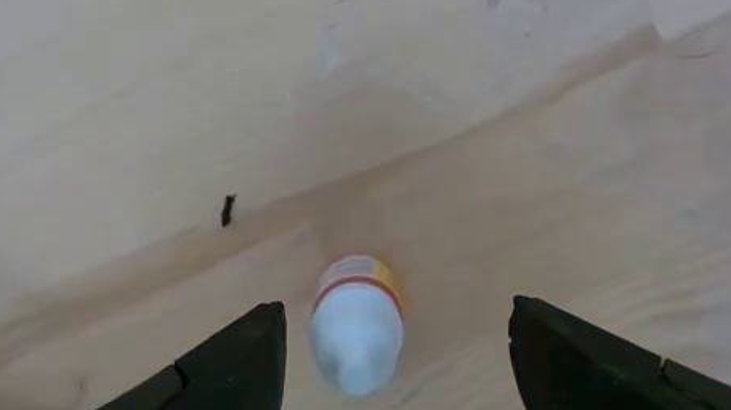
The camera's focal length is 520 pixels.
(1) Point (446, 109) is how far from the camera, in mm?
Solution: 124 millimetres.
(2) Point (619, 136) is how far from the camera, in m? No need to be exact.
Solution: 0.13 metres.
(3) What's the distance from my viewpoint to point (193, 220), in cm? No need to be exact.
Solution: 12 centimetres.
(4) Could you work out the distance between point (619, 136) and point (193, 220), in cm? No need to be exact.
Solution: 10 centimetres.
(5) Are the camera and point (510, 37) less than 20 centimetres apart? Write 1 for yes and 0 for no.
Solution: 1
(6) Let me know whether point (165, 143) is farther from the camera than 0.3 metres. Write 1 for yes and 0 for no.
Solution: 0
